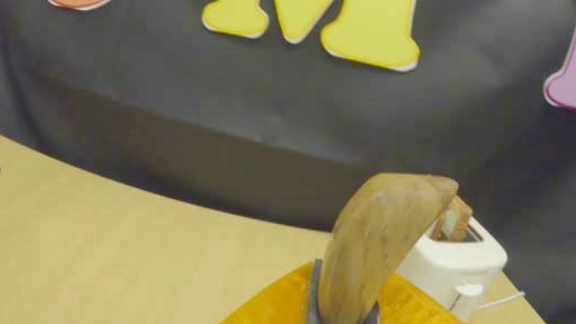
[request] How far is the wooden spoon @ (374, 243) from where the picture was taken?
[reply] I'd say 97 millimetres.
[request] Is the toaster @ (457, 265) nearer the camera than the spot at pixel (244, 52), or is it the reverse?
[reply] the toaster @ (457, 265)
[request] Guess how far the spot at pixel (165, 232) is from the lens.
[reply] About 559 millimetres.
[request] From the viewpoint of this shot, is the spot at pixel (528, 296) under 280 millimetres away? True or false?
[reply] False.
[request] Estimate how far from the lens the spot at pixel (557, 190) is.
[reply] About 512 millimetres.
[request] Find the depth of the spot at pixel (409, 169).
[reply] 553 millimetres from the camera.
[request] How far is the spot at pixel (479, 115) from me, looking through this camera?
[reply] I'd estimate 499 millimetres.
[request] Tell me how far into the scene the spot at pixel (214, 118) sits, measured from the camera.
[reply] Approximately 590 millimetres.
